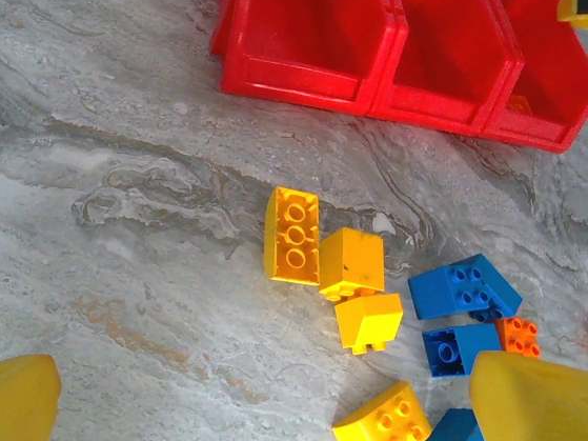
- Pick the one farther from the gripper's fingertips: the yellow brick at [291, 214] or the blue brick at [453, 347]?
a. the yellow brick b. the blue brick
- b
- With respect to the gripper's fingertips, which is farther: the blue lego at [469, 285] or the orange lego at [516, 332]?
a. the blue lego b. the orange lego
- b
